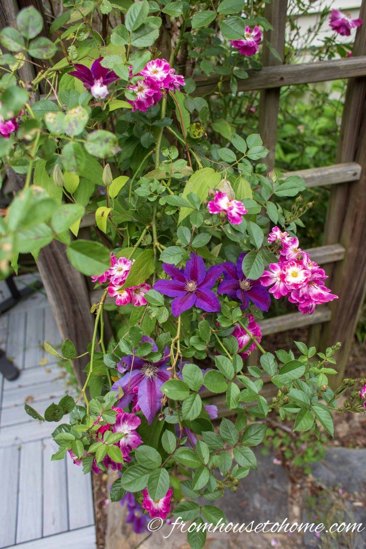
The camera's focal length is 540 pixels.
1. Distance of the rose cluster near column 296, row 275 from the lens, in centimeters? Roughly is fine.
84
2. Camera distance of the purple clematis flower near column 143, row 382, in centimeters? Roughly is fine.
84
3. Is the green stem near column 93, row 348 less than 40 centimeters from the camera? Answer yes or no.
no
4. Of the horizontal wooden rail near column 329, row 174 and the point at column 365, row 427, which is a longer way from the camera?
point at column 365, row 427
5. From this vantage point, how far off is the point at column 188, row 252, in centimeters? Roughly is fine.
82
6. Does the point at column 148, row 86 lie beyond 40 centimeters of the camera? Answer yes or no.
yes
